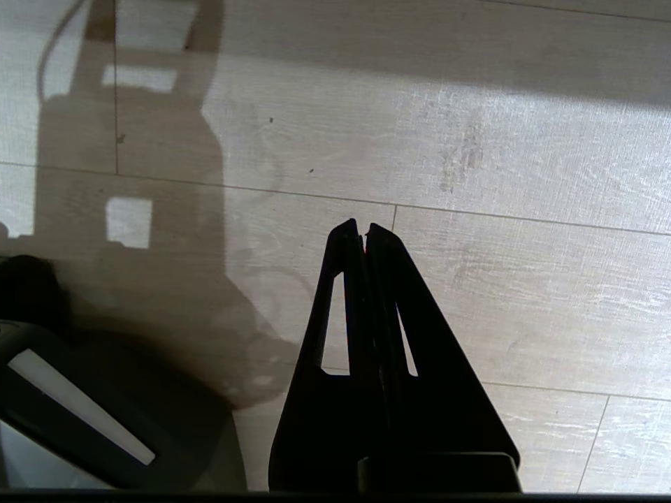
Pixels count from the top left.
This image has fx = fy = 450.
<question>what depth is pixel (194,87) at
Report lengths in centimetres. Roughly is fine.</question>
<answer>About 43 centimetres.</answer>
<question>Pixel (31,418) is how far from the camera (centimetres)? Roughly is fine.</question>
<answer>About 26 centimetres.</answer>
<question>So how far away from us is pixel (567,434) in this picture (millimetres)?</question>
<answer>About 553 millimetres.</answer>
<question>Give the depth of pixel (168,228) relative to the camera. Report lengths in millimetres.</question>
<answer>About 473 millimetres.</answer>
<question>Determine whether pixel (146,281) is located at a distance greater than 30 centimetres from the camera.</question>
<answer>Yes.</answer>
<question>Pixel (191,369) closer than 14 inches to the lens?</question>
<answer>No.</answer>
